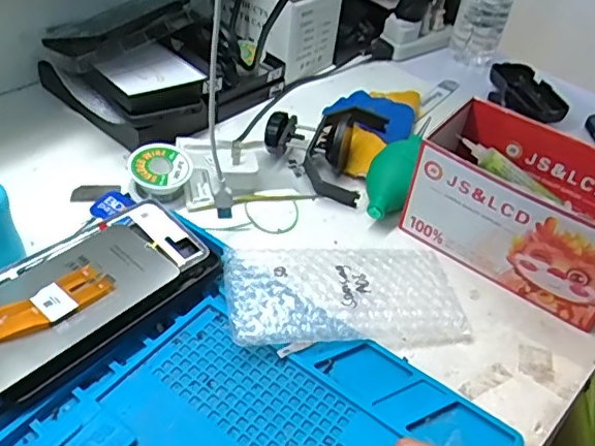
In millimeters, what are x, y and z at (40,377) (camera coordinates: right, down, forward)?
(-157, 94, 359)

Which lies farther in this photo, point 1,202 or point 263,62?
point 263,62

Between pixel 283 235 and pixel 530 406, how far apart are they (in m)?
0.23

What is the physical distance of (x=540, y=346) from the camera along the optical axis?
1.426 feet

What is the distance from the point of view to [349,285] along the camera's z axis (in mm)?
439

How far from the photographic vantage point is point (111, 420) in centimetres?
35.7

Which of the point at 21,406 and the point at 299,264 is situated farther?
the point at 299,264

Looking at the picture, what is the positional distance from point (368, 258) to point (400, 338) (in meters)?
0.07

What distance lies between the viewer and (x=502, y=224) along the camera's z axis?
44.2cm

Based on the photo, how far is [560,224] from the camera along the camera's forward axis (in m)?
0.41

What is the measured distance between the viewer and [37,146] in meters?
0.57

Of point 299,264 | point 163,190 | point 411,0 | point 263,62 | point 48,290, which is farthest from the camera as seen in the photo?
point 411,0

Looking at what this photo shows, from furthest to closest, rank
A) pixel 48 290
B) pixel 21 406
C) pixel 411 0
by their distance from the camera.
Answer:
pixel 411 0
pixel 48 290
pixel 21 406

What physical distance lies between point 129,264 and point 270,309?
0.344ft

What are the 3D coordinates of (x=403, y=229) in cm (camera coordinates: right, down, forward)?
(9.3, 0.6, 51.7)

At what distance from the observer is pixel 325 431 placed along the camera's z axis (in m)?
0.37

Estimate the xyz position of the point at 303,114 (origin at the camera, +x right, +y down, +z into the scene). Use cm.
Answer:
(0.6, -12.4, 66.5)

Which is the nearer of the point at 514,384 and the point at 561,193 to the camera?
the point at 514,384

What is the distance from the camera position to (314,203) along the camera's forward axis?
0.54 m

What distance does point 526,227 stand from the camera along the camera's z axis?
0.43m

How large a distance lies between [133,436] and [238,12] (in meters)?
0.50

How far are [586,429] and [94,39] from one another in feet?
2.60

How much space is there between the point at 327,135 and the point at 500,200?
0.19 metres
